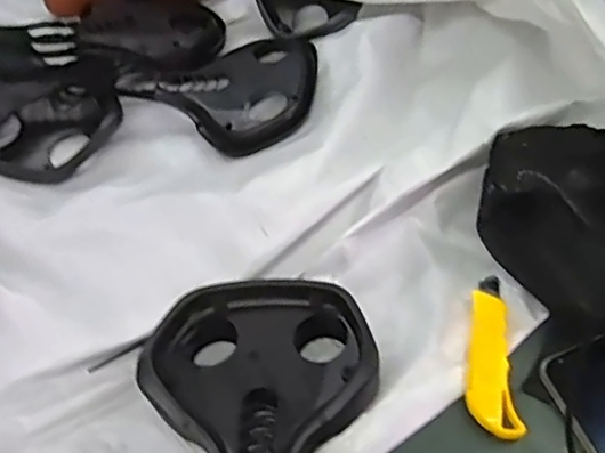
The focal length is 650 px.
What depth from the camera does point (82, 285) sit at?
0.593 meters

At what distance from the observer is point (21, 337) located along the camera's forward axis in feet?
1.851

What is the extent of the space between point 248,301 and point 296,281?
43 millimetres

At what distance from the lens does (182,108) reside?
28.02 inches

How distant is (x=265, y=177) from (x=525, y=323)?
275 mm

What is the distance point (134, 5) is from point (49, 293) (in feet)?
1.231

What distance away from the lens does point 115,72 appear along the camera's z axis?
2.397 feet

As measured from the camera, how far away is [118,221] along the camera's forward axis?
2.090ft

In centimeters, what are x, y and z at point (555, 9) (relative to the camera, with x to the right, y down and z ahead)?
(25.1, -21.4, 62.4)

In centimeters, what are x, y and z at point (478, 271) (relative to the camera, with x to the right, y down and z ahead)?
(16.8, 4.2, 59.9)

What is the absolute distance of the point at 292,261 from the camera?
585 mm

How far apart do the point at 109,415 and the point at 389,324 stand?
0.798 feet

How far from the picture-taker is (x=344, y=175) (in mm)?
617

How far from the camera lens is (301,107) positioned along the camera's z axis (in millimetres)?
677

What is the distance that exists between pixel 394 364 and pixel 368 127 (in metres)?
0.246

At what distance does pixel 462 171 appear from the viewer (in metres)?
0.638

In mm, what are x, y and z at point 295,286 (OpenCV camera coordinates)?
(-4, 51, 549)
